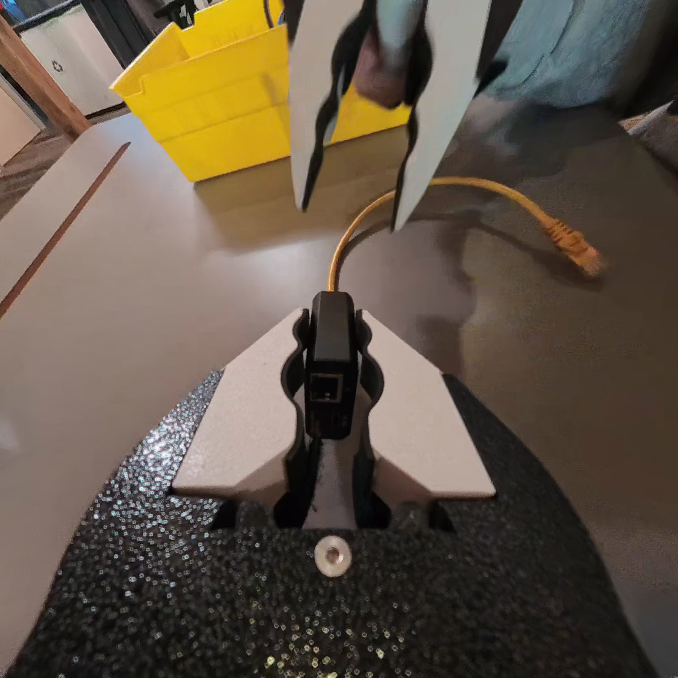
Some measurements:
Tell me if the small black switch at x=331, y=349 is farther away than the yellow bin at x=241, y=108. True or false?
false
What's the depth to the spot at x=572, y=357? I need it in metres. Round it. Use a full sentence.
The spot at x=572, y=357 has a depth from the camera of 0.16 m.
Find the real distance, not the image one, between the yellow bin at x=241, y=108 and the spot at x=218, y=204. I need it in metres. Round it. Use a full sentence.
In the real scene, the yellow bin at x=241, y=108 and the spot at x=218, y=204 are separated by 0.09 m, point to point.
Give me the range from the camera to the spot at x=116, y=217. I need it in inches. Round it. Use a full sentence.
The spot at x=116, y=217 is at a depth of 15 in.
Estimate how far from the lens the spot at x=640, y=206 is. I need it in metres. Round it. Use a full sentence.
The estimated depth of the spot at x=640, y=206 from the camera is 0.20 m.
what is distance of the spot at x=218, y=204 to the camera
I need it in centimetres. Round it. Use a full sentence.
The z-distance from the camera to the spot at x=218, y=204 is 33 cm.
